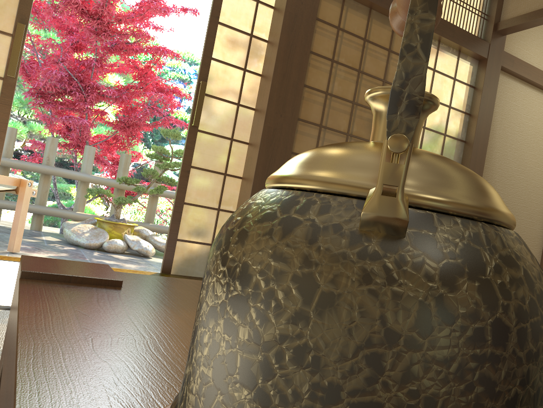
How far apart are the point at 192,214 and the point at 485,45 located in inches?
118

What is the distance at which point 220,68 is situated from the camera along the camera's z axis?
3234 millimetres

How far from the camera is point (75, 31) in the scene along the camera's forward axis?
20.7 feet

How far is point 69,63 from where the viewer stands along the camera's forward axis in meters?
5.35

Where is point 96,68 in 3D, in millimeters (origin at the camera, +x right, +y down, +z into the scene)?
(-2053, -1587, 5509)

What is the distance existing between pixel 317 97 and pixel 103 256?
2.25 m

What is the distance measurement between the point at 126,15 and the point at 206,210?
9.91 feet

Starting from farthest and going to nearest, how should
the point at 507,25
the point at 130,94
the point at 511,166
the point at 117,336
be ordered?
the point at 130,94 → the point at 511,166 → the point at 507,25 → the point at 117,336

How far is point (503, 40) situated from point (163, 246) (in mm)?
3765

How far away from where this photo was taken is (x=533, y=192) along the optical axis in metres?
4.71

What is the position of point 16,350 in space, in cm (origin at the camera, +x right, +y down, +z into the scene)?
(-19, 11, 36)

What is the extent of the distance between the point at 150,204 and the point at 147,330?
5.32m

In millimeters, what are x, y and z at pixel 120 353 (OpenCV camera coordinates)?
(-127, 125, 394)

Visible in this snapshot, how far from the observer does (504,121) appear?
444 centimetres

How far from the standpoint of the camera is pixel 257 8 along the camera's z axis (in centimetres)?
334

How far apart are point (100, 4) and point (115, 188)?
1.99 meters

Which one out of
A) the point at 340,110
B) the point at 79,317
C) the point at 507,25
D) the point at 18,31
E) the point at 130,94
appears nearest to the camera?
the point at 79,317

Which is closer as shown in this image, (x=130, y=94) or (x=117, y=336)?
(x=117, y=336)

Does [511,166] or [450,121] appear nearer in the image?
[450,121]

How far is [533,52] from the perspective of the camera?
15.0 ft

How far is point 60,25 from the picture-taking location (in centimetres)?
640

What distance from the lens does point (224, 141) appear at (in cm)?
328

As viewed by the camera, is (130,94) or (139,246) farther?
(130,94)
